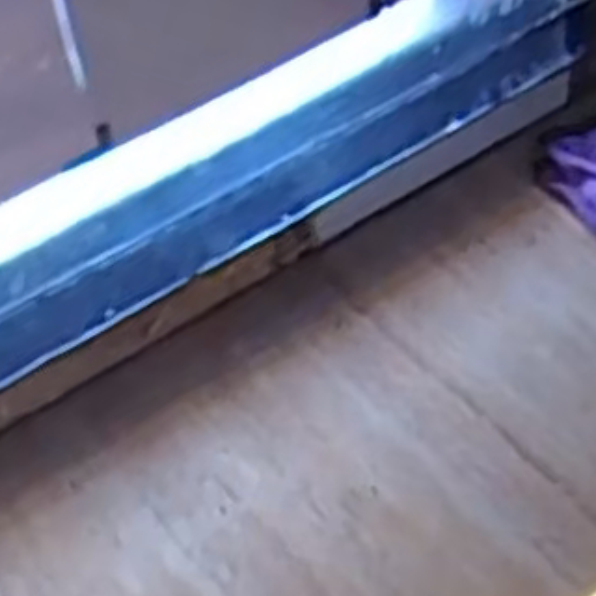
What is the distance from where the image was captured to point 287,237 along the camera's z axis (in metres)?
0.81

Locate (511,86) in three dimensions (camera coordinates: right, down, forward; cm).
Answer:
(15.1, -15.0, 86.1)

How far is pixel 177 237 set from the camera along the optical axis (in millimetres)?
780

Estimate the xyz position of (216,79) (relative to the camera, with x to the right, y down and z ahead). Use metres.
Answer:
(-0.048, -0.129, 0.730)

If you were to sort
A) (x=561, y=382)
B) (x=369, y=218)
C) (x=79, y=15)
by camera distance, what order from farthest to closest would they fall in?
(x=369, y=218) → (x=561, y=382) → (x=79, y=15)

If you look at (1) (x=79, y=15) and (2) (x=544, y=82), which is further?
(2) (x=544, y=82)

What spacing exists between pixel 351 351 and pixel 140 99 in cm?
20.0

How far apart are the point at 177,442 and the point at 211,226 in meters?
0.14

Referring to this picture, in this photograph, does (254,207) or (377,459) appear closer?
(377,459)

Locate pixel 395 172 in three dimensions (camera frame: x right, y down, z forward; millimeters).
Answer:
(66, -85, 829)

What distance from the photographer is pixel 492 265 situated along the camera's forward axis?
0.80 meters

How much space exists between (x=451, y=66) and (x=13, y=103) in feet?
1.10

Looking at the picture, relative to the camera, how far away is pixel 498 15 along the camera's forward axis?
2.849ft

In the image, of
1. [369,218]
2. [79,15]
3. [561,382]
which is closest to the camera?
[79,15]

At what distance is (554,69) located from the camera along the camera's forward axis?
85.3 cm

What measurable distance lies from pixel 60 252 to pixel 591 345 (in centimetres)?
33.0

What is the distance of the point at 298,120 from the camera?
81.9 centimetres

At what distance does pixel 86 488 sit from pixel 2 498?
48mm

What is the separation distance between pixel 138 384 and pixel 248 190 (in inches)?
5.67

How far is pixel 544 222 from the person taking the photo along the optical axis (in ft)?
2.72

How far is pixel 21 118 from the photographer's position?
2.233 feet

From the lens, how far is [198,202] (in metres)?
0.79
